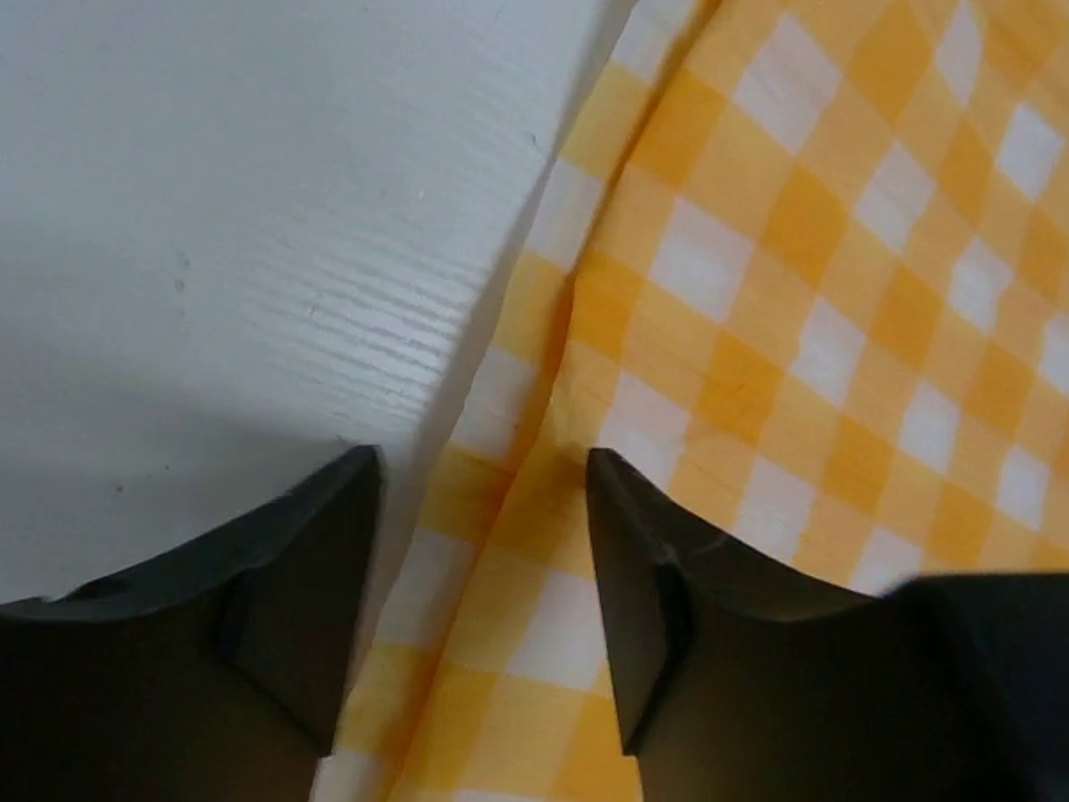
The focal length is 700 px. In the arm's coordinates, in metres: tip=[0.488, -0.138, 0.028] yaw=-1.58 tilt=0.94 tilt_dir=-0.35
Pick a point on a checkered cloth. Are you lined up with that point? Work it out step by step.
Checkered cloth: pixel (795, 287)
Where the gripper would land if it went straight down: (483, 458)
Gap right in the picture ~ 0.083 m
Gap up in the picture ~ 0.040 m
Picture right, in the arm's axes = (cos(yaw), sin(yaw)) = (cos(-1.58), sin(-1.58)) = (-0.009, -1.000)
Picture up, in the arm's axes = (-sin(yaw), cos(yaw)) = (1.000, -0.009)
Move = gap right * picture right + gap up * picture up = 0.083 * (-0.009, -1.000) + 0.040 * (1.000, -0.009) = (0.039, -0.083) m
Goal = tip + move = (0.488, -0.138) + (0.039, -0.083) = (0.527, -0.221) m
Distance to move = sqrt(0.039**2 + (-0.083)**2) = 0.092 m
Lined up (within 0.02 m)? 0.092 >= 0.02, so no
